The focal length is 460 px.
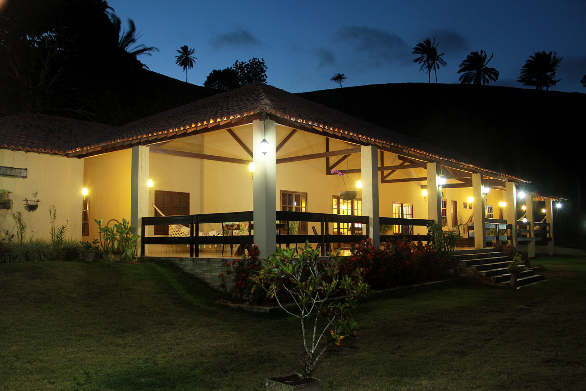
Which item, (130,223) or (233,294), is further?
(130,223)

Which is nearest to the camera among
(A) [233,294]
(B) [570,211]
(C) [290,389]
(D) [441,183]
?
(C) [290,389]

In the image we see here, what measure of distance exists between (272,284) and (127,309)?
347cm

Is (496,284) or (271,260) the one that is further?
(496,284)

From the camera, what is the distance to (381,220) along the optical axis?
11.1 m

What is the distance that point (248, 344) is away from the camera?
5680mm

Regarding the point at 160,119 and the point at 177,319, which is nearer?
the point at 177,319

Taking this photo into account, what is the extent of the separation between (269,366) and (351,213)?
484 inches

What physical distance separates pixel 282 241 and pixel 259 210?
731 millimetres

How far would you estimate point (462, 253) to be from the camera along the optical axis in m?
13.2

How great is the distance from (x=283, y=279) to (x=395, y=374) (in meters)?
3.33

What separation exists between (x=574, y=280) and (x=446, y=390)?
1115 centimetres

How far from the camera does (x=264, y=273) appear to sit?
16.3ft

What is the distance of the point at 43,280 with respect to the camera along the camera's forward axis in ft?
25.8

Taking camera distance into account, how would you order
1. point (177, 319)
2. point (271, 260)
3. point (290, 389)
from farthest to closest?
point (177, 319), point (271, 260), point (290, 389)

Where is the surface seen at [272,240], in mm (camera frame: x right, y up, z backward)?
(-371, -796, -8180)

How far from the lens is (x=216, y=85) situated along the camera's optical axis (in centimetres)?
6378

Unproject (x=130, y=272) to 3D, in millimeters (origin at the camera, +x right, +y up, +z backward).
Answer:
(-3152, -1493, -8914)

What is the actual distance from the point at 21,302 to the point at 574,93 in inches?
2893

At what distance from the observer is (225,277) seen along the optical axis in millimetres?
8664

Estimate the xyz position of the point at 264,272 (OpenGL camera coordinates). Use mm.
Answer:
(-310, -828, -4945)

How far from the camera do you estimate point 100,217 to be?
42.9ft

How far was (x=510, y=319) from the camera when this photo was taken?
283 inches
